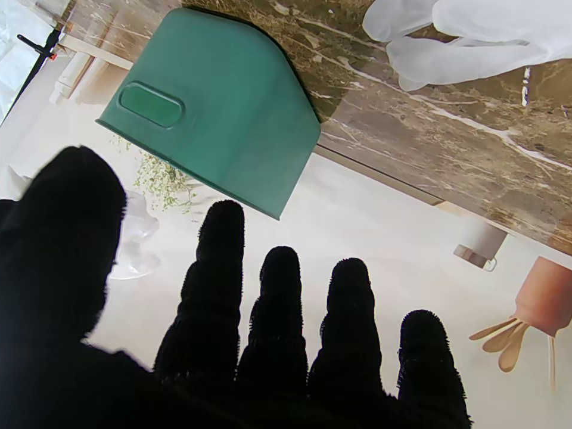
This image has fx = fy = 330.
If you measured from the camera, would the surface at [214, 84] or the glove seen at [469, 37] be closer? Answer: the glove seen at [469, 37]
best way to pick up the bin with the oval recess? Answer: grip the rim firmly, don't crush the walls
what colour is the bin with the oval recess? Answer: The bin is dark green.
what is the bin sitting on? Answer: on a brown marbled surface
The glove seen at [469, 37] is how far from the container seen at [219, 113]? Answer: ~18.5 centimeters
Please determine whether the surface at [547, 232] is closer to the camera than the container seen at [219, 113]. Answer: no
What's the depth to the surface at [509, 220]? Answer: ~44.3 centimeters
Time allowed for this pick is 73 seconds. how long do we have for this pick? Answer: We have 73 seconds for this pick.
